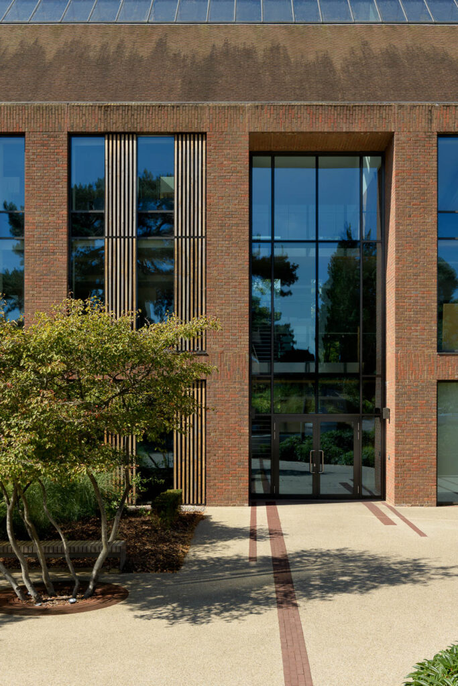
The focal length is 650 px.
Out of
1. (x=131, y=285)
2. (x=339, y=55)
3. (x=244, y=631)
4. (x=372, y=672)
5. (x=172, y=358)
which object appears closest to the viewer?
(x=372, y=672)

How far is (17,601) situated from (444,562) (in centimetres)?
680

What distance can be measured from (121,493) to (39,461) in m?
5.90

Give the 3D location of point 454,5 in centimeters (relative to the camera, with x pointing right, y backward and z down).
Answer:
(791, -2281, -1187)

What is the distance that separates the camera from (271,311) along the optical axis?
17125 millimetres

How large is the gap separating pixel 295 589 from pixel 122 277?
9456mm

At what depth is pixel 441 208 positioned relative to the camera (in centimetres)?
1655

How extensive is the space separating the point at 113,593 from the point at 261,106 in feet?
40.0

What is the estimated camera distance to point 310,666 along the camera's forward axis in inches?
261

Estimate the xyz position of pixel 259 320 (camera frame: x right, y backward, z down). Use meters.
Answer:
(0.79, -17.12, -0.59)

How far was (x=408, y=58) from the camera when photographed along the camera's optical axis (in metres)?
19.5

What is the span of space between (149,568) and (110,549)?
4.08 ft

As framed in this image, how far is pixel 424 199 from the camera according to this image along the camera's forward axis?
16328 mm

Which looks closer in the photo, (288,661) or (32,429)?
(288,661)

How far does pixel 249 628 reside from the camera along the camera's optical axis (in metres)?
7.73

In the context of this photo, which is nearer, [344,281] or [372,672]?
[372,672]

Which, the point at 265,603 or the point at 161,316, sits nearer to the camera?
the point at 265,603

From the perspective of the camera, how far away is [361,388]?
17.0 metres

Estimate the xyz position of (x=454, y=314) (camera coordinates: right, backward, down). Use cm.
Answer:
(571, -1647, -72)

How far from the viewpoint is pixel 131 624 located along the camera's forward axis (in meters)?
7.88

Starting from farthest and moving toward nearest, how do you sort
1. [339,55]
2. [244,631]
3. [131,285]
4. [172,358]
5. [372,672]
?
[339,55] > [131,285] > [172,358] > [244,631] > [372,672]

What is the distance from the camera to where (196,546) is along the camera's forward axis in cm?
1195

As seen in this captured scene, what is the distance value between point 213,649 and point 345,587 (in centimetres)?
294
